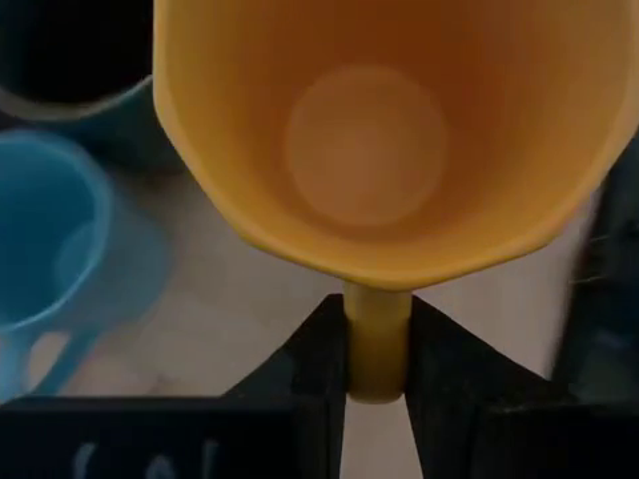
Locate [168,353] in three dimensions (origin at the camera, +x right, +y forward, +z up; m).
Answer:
(-0.092, 0.267, -0.070)

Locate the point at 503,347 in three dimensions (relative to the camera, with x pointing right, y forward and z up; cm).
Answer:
(17.8, 40.6, -10.5)

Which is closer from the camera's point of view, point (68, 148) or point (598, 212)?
point (68, 148)

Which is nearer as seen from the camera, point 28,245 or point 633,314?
point 28,245

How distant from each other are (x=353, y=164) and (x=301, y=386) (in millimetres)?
77

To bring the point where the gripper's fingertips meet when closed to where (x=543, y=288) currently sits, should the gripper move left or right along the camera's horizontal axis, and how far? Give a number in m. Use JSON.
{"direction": "right", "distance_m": 0.208}

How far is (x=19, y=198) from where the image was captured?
214mm

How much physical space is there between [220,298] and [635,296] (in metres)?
0.912

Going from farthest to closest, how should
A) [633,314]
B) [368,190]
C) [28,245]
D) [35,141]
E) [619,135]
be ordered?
[633,314], [28,245], [35,141], [368,190], [619,135]

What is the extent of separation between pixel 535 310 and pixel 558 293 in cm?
3.0

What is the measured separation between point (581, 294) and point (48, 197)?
0.437 metres

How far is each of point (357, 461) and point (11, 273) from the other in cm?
31.3

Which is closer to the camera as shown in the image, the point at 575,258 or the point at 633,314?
the point at 575,258

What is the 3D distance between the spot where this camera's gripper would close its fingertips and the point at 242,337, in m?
0.175

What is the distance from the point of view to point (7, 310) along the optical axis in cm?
20.9

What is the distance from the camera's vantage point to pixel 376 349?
0.297 feet

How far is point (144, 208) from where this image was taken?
289 millimetres

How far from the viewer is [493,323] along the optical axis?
0.411 metres

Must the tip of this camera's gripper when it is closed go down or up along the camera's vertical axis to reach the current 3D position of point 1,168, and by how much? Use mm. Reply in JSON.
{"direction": "up", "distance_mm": 53}

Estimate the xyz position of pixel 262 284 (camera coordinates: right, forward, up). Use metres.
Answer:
(-0.036, 0.275, -0.028)

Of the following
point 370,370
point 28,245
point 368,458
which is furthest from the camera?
point 368,458

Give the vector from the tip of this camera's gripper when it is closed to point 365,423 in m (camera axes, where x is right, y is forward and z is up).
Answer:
(0.028, 0.286, -0.151)

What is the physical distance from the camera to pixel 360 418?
1.301 ft

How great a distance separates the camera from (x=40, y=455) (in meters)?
0.036

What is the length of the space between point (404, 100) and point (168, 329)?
211 mm

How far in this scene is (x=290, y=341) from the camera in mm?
79

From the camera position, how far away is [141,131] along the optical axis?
0.240 m
